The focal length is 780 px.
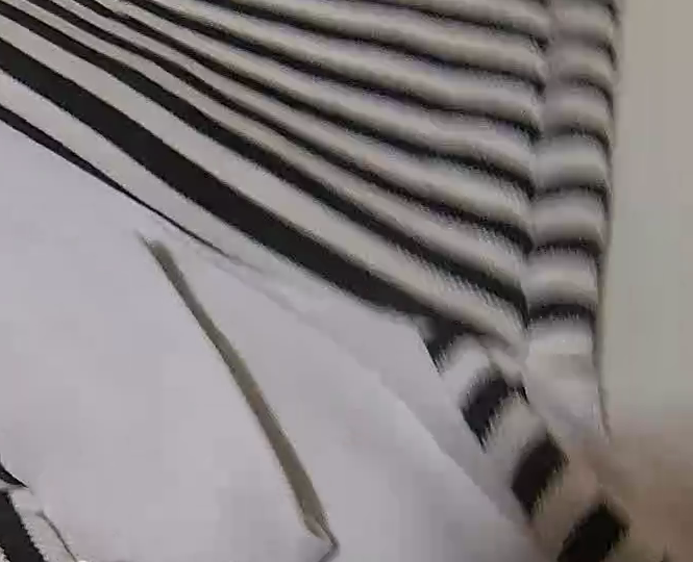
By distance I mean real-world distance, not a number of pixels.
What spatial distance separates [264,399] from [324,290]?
0.100 feet

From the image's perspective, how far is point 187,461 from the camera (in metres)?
0.174

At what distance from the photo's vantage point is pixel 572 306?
17.6 cm

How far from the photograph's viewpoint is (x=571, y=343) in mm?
172

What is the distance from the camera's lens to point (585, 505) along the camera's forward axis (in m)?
0.154

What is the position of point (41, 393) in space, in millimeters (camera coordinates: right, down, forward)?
(-79, 29, 191)

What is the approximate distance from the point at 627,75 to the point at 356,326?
0.102m

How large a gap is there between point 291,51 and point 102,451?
12.8 centimetres

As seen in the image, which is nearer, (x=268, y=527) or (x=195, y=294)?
(x=268, y=527)

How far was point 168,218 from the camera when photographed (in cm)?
21.0

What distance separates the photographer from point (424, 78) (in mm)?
212

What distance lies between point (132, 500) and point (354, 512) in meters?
0.052

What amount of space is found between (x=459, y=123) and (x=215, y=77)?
0.247ft

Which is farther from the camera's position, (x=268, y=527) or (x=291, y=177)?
(x=291, y=177)

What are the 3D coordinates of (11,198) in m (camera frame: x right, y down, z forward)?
(-0.103, -0.028, 0.228)

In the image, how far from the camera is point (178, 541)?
165mm

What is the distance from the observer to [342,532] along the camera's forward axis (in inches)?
6.46

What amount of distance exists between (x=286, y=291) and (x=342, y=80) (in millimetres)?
66

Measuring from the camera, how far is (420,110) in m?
0.208

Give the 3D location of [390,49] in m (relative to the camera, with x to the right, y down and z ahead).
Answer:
(0.015, -0.067, 0.219)

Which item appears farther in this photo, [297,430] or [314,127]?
[314,127]
